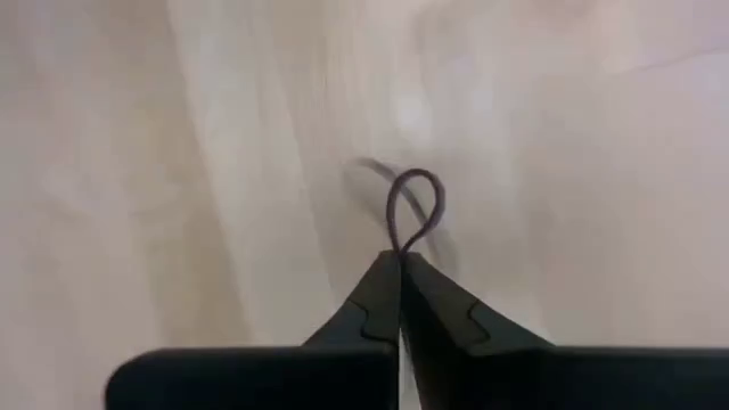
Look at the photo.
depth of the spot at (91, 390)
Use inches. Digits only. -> 7.3
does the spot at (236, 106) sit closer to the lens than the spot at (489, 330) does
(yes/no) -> no
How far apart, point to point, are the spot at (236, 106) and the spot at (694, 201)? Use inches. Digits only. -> 7.5
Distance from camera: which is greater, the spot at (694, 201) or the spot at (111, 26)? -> spot at (111, 26)
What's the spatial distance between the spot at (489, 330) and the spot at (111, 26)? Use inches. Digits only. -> 7.9
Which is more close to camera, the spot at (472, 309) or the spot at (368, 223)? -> spot at (472, 309)
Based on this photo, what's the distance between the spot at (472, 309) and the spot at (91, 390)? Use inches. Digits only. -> 8.2
